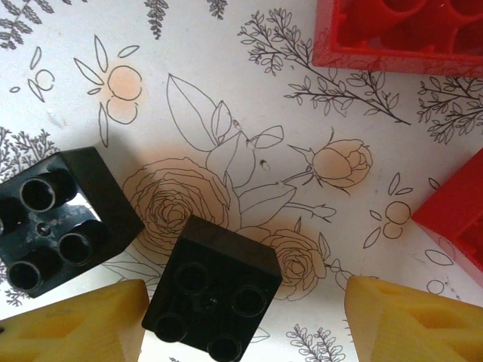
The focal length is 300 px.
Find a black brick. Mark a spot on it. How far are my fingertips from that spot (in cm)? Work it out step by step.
Where the fingertips would meet: pixel (247, 292), depth: about 9.3 cm
Black brick: pixel (213, 289), depth: about 8.0 cm
Forward = object depth - fingertip depth = 8.0 - 9.3 = -1.3 cm
Right of the fingertips: about -0.9 cm
Down from the fingertips: about -0.6 cm
Total distance = sqrt(forward^2 + right^2 + down^2) = sqrt((-1.3)^2 + (-0.9)^2 + (-0.6)^2) = 1.7 cm
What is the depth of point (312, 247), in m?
0.10
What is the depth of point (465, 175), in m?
0.09
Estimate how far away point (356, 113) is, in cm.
9.2
